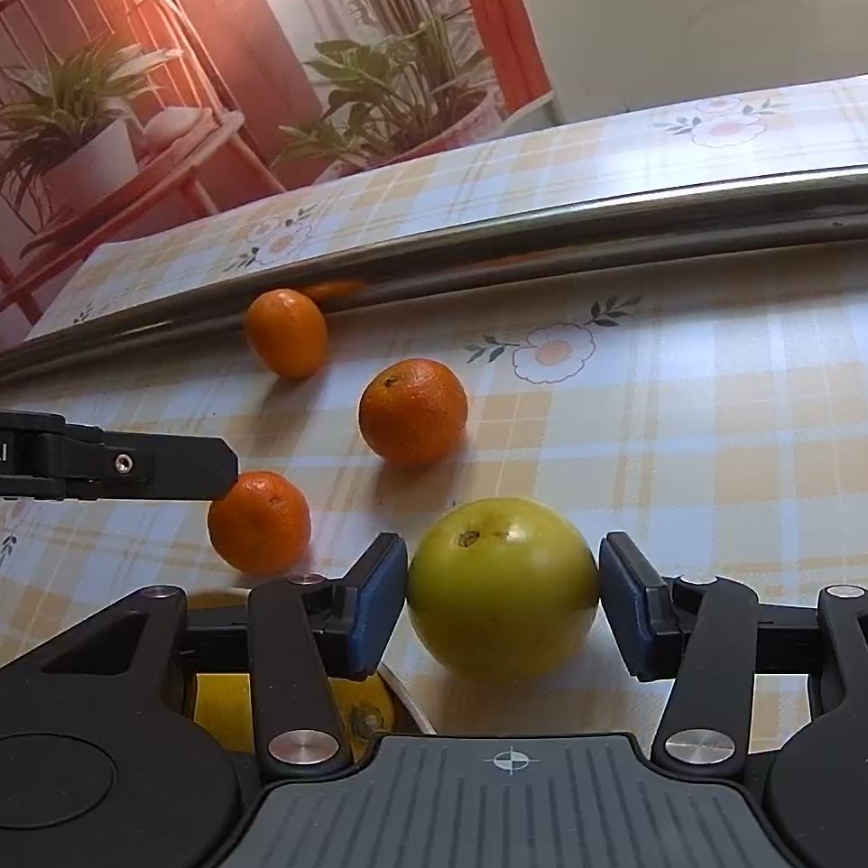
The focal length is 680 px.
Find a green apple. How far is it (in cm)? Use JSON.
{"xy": [501, 577], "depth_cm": 13.0}
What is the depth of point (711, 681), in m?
0.069
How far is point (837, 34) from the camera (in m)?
1.078
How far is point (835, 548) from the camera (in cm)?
16.1
